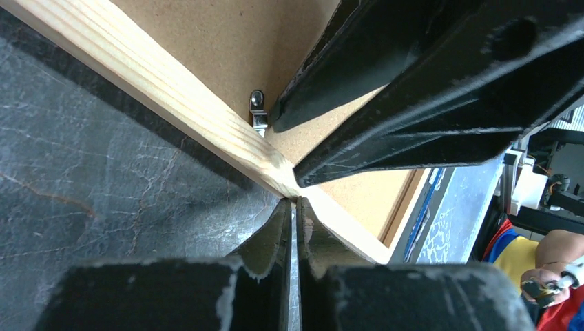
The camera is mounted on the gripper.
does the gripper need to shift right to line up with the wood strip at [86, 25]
no

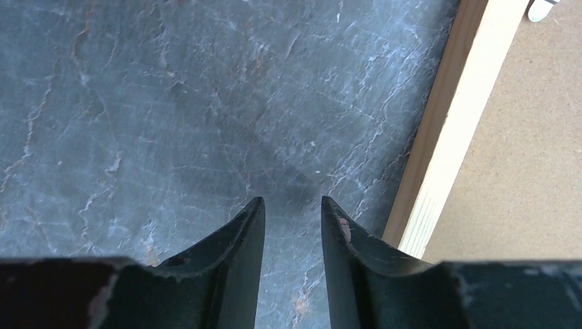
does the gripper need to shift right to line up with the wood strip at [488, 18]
yes

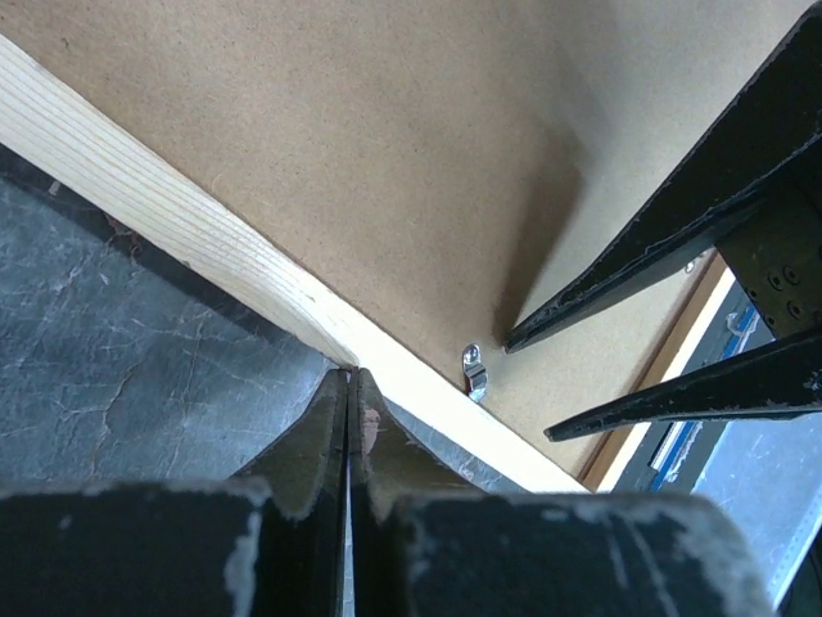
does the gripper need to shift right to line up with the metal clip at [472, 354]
yes

